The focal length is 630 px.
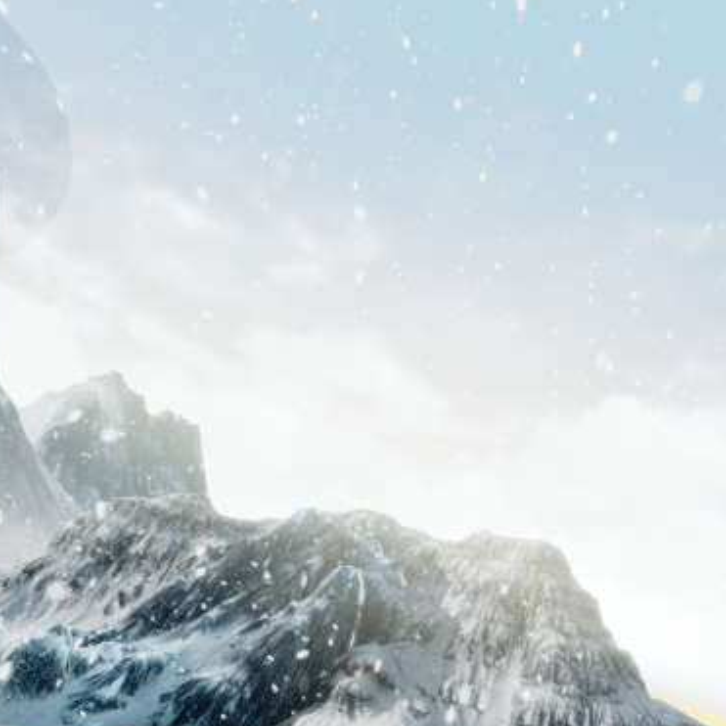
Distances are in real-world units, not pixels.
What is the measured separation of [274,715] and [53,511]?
123 ft

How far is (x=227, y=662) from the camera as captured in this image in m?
12.8

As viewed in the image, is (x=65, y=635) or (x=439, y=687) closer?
(x=65, y=635)

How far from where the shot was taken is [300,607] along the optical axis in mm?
14327

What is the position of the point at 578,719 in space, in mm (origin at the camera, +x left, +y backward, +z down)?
(-4367, -11736, 7256)

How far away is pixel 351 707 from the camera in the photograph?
11755 mm

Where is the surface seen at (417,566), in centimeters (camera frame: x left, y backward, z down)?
(-167, -1809, 621)

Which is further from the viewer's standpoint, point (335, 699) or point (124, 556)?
point (124, 556)

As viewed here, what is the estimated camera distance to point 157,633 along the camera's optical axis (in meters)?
14.4

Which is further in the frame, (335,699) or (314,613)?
(314,613)

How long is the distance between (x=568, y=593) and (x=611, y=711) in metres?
3.28

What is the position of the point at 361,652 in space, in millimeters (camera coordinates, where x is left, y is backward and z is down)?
(25, -13387, 6580)

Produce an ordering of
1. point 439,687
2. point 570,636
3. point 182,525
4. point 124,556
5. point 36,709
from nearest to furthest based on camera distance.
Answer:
point 36,709, point 439,687, point 570,636, point 124,556, point 182,525

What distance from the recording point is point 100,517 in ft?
70.1

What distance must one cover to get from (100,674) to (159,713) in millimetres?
1392

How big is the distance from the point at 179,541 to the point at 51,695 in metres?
9.74

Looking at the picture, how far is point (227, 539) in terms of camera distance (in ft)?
68.0

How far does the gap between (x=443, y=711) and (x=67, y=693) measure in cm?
723

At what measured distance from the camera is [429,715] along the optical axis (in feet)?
39.0

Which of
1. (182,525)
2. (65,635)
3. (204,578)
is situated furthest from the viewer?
(182,525)

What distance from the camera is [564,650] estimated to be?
520 inches

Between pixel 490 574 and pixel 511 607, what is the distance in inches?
47.2

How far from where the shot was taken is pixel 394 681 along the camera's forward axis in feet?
41.8
